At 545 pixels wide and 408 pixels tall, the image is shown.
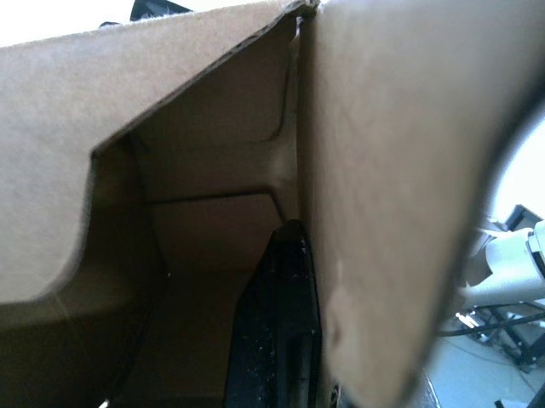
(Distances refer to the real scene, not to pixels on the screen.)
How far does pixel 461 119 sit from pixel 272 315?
4.7cm

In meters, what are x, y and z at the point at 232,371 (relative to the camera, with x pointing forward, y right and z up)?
(0.057, -0.007, -0.029)

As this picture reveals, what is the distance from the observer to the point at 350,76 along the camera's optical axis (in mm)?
64

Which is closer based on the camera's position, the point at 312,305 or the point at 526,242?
the point at 312,305

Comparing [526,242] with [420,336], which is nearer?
[420,336]

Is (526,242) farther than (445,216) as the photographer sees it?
Yes

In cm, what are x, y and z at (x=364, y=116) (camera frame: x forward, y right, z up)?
(5.9, 1.6, 1.5)

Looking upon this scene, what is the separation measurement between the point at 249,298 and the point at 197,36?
48 mm

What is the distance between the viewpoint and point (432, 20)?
0.178 ft

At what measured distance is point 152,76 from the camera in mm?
49

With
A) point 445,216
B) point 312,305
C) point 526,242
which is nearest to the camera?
point 445,216

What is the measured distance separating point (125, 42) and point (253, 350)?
5.5cm

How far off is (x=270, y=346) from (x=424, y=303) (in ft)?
0.095

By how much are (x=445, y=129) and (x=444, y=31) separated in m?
0.017

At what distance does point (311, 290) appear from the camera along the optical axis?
6.7 cm

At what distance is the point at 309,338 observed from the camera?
6.2 centimetres

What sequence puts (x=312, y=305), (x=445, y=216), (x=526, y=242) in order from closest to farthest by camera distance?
(x=445, y=216), (x=312, y=305), (x=526, y=242)

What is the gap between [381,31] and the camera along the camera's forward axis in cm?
5.4

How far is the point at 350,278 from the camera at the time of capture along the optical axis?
0.063m

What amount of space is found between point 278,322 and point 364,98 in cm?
4.4

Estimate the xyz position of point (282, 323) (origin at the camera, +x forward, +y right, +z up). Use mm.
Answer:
(62, 2, -23)

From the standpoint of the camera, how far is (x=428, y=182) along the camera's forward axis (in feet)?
0.142

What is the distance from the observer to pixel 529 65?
0.052 metres
